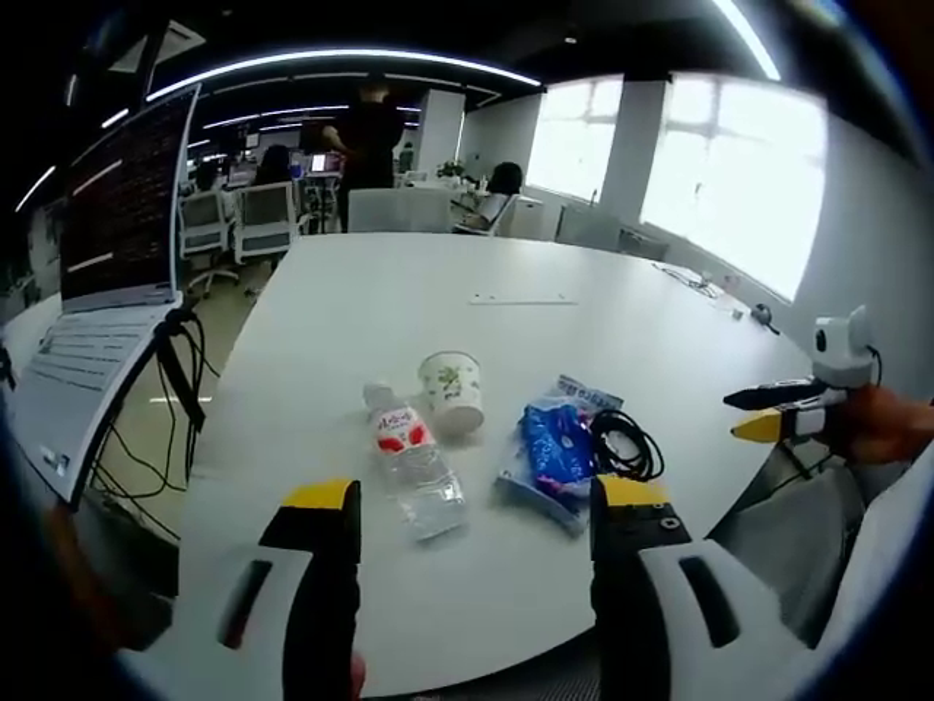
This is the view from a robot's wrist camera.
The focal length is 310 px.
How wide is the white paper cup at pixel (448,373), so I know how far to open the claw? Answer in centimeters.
5.9 cm
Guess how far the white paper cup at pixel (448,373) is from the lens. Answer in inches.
13.4 in
